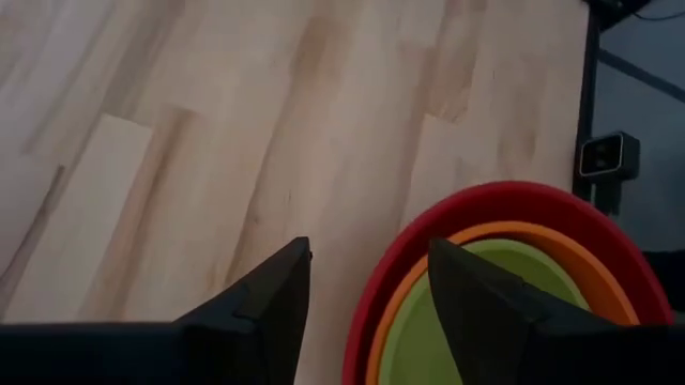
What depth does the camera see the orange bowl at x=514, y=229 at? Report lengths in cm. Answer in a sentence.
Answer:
The orange bowl at x=514, y=229 sits about 25.0 cm away.
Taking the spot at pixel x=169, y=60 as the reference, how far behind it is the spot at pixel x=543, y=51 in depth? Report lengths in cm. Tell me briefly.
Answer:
About 12.1 cm.
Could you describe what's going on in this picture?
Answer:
A light wooden tabletop fills most of the view, with red, orange and green bowls nested inside one another at the lower right. Two dark gripper fingers reach in from the bottom edge, one of them over the bowls. A small black cube-shaped device is visible near the table's edge on the right.
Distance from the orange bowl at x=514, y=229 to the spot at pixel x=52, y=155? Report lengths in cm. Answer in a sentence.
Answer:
I'd say 35.7 cm.
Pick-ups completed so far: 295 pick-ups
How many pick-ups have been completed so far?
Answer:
295 pick-ups.
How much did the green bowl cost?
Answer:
I can't tell that from the photo.
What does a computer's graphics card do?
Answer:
It does the calculations needed to produce the images shown on a screen.
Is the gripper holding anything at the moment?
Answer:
It doesn't look like it's holding anything; its fingers are apart, with the rims of the bowls between them.
